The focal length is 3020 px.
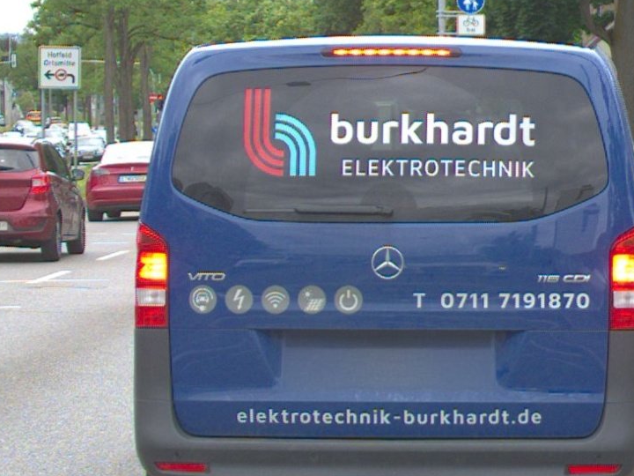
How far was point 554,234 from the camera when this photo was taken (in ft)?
32.6

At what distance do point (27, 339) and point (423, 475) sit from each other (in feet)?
41.1

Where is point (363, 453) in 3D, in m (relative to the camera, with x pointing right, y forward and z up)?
(0.15, 9.96, -0.71)

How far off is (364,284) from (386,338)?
19cm

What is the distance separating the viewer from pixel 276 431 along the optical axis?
32.8ft

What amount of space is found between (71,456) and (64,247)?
21.7 meters

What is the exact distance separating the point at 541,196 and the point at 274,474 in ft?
4.18

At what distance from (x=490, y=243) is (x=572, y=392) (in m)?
0.56

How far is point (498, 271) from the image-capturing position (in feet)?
32.7

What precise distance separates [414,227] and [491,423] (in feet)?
2.26

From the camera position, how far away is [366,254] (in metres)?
9.97

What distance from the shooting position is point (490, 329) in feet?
32.6

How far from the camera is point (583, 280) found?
32.5ft

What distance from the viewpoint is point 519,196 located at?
10.0m

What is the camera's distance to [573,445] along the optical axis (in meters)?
9.93

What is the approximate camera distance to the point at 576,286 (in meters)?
9.91

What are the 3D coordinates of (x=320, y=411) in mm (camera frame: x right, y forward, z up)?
(14, 9997, -569)

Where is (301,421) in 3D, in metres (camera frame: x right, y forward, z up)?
(-0.05, 9.99, -0.60)
